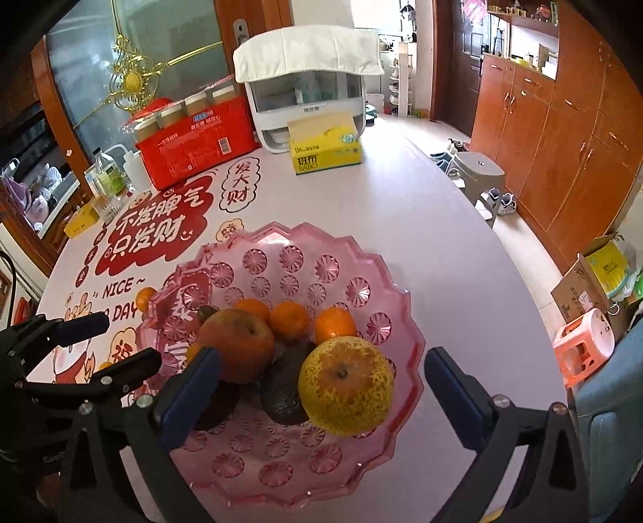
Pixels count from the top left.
I want to know how far the pink bowl at <386, 282> is from the spot at pixel <290, 167>. Answer in centimetres. Answer in a sentence.
It's about 36.6 cm.
Depth reading at the tabletop at <402, 201> (centimetres)? Tell me briefly.
37.1 cm from the camera.
How far from the camera would you say the pink bowl at <386, 282> is (centimetres)? Tell me briefly.
Close to 21.2 cm.
Along the viewing direction, how far away is the spot at pixel <370, 439> (centimetres)? Tell me briefly.
Maybe 14.6 cm.
Determine whether the spot at pixel <290, 167> is positioned farther from the camera than the spot at pixel <392, 480>. Write 1 for yes and 0 for no.
1
Next: the spot at pixel <413, 107> or the spot at pixel <443, 314>, which is closer to the camera? Answer in a sentence.
I'd say the spot at pixel <443, 314>.
How far back from the lens is the spot at pixel <203, 135> (centimetres)? Tell me briefly.
45.4 cm.
